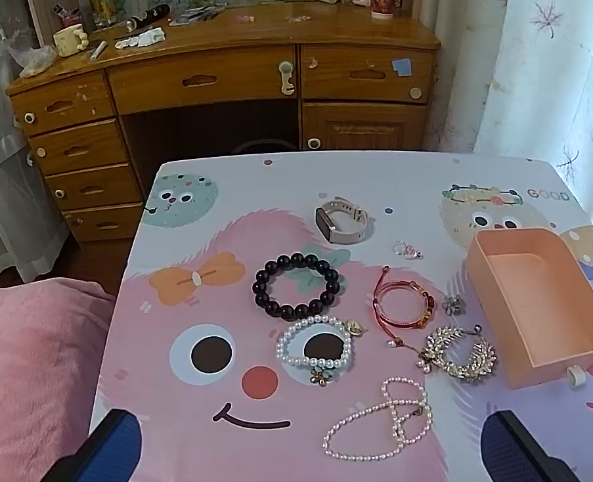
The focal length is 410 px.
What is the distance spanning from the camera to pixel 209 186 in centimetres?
57.7

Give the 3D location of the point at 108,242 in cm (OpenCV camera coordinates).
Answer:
(-68.0, -1.1, 136.0)

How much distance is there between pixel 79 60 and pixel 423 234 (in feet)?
3.330

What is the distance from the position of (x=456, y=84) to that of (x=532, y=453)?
3.028 ft

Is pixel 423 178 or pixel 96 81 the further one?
pixel 96 81

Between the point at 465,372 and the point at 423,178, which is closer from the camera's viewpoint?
the point at 465,372

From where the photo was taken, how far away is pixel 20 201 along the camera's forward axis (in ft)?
3.702

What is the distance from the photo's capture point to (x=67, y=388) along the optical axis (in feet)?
1.770

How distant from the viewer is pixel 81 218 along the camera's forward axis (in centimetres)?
126.6

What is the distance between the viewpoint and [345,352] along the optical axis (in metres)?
0.374

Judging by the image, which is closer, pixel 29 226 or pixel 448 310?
pixel 448 310

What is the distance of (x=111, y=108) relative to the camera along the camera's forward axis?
0.994 meters

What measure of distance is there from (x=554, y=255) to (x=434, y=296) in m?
0.178

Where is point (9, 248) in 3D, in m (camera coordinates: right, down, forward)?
(-0.987, -0.012, 1.141)

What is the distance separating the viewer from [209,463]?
30.7 cm

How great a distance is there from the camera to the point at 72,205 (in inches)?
48.24

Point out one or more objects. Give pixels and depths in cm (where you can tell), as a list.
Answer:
- empty orange tray (539, 302): 40.9 cm
- dark bead bracelet (296, 287)
- white pearl bracelet (315, 349)
- red cord bracelet (403, 306)
- wooden desk (230, 78): 96.0 cm
- pearl necklace (384, 423)

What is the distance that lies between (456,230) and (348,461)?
0.323 m
